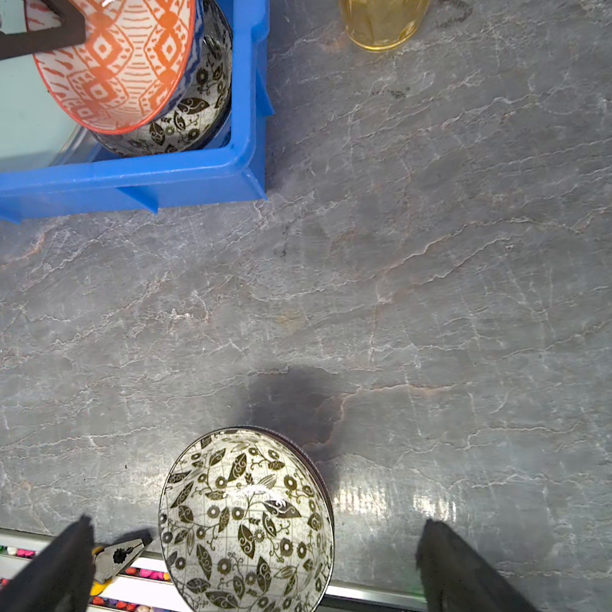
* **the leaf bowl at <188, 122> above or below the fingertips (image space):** above
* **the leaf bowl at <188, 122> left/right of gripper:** left
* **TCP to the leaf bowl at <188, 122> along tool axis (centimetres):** 22
